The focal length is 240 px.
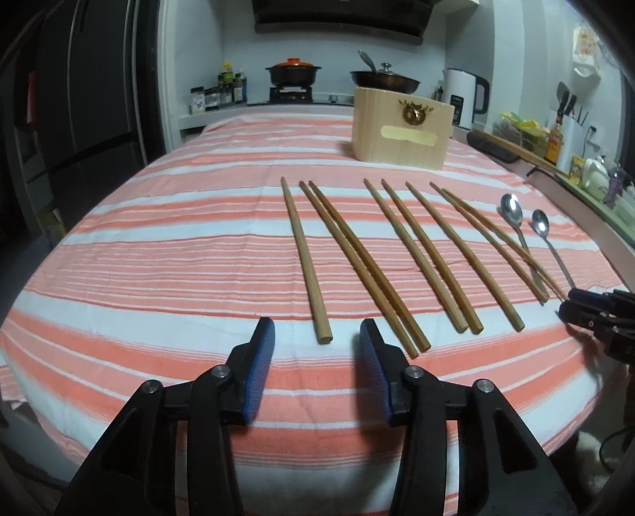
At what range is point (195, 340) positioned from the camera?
0.385ft

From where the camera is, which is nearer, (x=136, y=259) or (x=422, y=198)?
(x=136, y=259)

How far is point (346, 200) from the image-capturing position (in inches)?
9.92

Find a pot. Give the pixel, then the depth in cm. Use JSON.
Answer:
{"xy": [294, 71], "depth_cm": 79.0}

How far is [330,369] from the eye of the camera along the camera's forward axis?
0.110m

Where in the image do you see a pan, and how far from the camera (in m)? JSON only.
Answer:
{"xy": [385, 81], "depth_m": 0.768}

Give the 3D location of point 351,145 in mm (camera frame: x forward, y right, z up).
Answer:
(454, 73, 236)

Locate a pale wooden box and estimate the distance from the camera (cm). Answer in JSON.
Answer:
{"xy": [400, 131], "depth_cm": 32.6}

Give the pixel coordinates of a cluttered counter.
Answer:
(571, 158)

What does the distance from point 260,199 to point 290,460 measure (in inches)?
9.18

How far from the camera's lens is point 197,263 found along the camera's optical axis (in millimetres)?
167

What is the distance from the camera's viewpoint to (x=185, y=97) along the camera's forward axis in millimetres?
690

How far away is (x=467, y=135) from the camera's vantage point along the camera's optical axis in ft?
2.028

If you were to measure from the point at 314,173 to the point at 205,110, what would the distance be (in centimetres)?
79.7

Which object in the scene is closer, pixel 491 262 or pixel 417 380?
pixel 417 380

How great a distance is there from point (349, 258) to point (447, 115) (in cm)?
32.3

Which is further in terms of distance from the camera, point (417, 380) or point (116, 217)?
point (116, 217)

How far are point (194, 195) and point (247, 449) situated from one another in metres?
0.269

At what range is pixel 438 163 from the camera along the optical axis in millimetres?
356

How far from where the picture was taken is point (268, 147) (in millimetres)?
418

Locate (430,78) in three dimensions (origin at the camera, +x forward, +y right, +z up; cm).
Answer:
(100.6, 67.1, 106.7)
